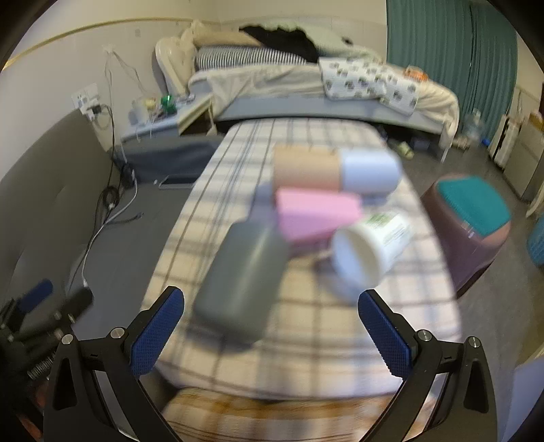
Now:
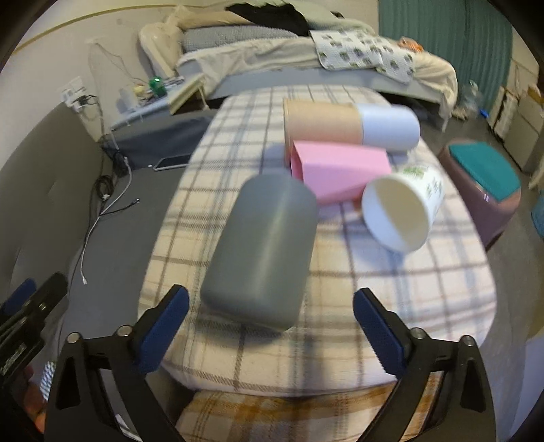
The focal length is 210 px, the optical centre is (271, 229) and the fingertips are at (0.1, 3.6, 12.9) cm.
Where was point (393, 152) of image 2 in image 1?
[375, 194]
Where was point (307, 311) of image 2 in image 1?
[276, 329]
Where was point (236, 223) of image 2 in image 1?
[222, 257]
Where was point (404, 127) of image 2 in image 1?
[383, 173]
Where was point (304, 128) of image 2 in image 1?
[289, 176]
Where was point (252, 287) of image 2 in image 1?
[231, 307]
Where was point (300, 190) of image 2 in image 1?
[274, 238]
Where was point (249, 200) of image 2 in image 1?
[233, 241]
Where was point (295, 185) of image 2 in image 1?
[271, 234]
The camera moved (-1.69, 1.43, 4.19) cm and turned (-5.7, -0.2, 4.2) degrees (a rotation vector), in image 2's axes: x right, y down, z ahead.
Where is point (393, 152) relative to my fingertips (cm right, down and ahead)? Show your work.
Match in image 1: (375, 194)
Lens distortion: too large to triangulate
Depth by eye ~ 24.3 cm
Right of the camera ~ 17.0 cm
Down from the camera ~ -10.7 cm
From the fingertips = (right, down, depth) - fingertips = (17.0, -10.7, 24.3) - (0.1, 3.6, 12.9) = (16.9, -14.3, 11.4) cm
Would the fingertips close on that exact spot? no
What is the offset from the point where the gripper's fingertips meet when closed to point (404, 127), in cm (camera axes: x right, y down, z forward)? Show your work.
Match in image 1: (383, 173)
Lens distortion: too large to triangulate
Depth by eye ~ 20.9 cm
Right of the camera ~ 17.1 cm
Down from the camera ~ -13.1 cm
From the fingertips = (right, down, depth) - fingertips = (17.1, -13.1, 20.9) - (0.1, 3.6, 12.9) = (17.0, -16.7, 8.0) cm
Would the fingertips close on that exact spot? no
